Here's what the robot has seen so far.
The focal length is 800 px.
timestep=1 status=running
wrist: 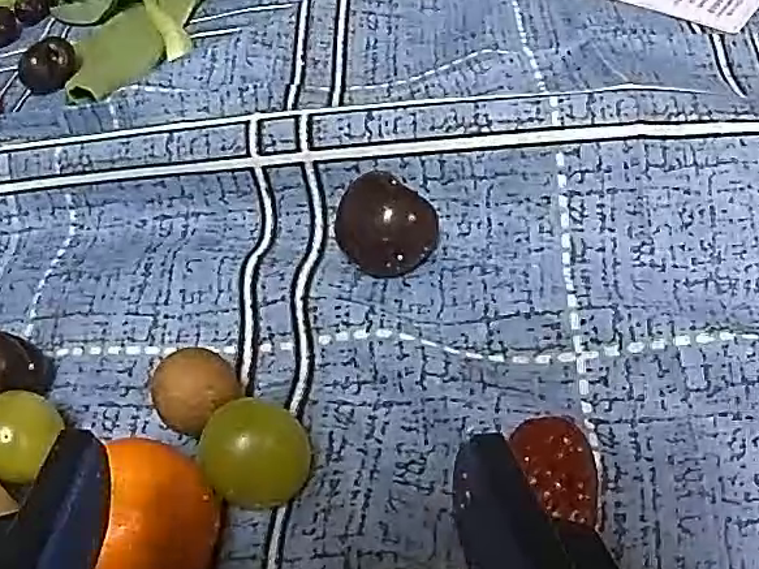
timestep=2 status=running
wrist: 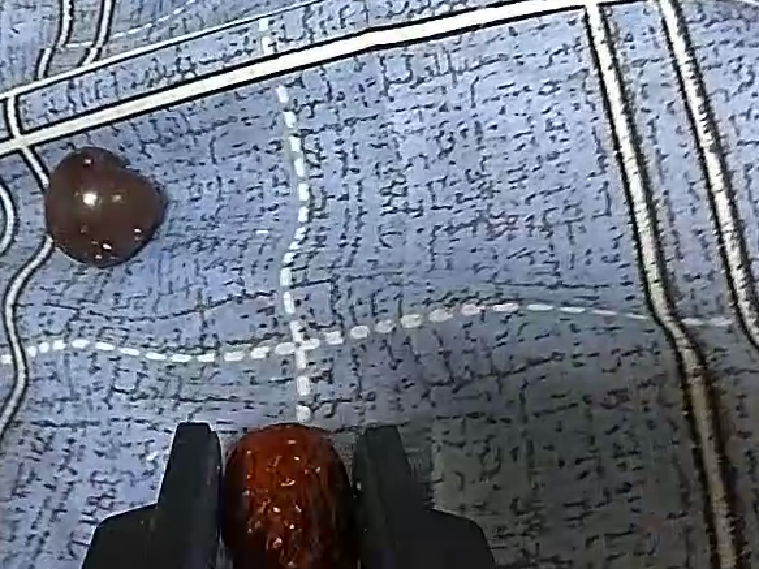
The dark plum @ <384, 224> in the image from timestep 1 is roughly 2.9 cm across.
